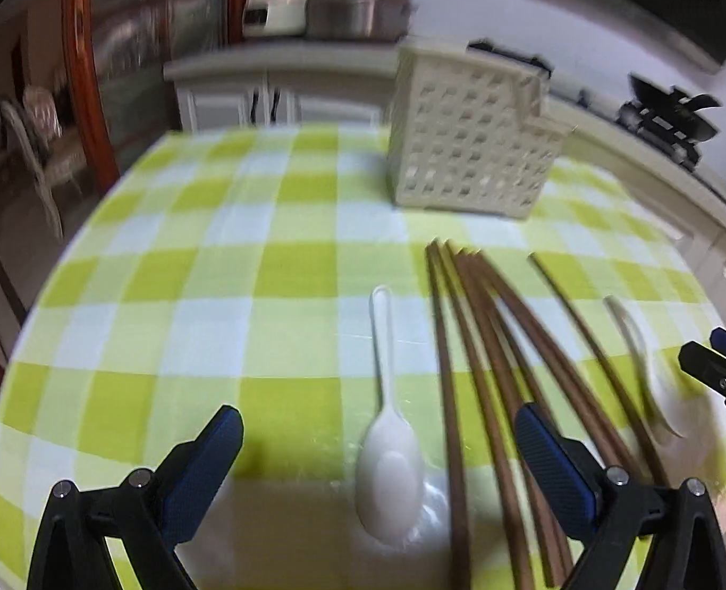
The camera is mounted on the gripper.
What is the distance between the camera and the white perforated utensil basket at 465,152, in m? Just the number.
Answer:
0.245
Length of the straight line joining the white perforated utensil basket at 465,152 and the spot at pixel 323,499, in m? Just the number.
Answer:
0.264
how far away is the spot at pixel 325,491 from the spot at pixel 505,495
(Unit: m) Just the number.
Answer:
0.092
